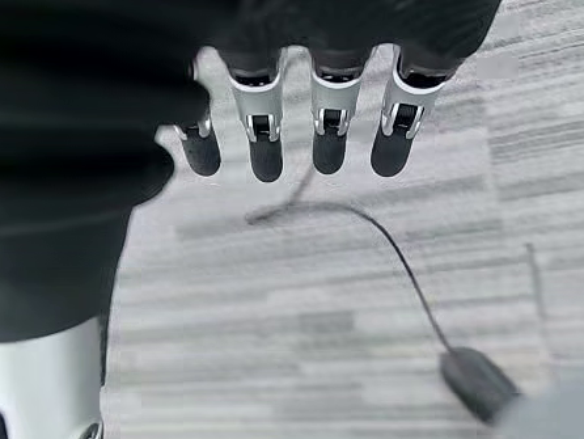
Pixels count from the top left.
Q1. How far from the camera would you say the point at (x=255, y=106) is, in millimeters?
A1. 167 millimeters

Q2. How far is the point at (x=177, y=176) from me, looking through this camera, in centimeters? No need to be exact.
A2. 86 centimeters

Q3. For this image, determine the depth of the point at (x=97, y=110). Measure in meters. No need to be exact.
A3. 0.06 meters

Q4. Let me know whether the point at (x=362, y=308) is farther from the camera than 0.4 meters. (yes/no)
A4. yes

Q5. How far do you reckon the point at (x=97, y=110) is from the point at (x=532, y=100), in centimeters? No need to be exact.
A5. 76 centimeters

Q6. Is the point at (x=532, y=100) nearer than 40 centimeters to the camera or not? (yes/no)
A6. no

